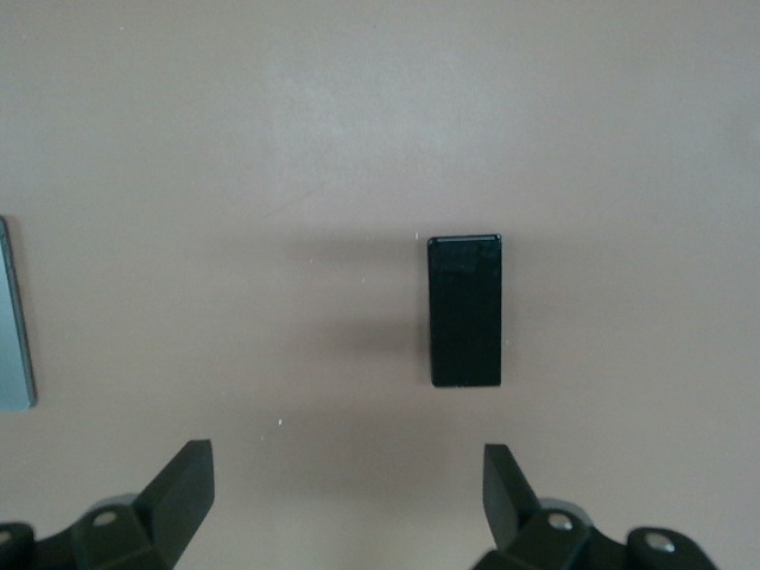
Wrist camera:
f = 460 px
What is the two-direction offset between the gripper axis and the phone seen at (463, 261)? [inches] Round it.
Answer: Go 4 inches right and 2 inches up.
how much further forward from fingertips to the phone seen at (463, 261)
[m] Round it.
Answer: I'd say 0.29 meters.
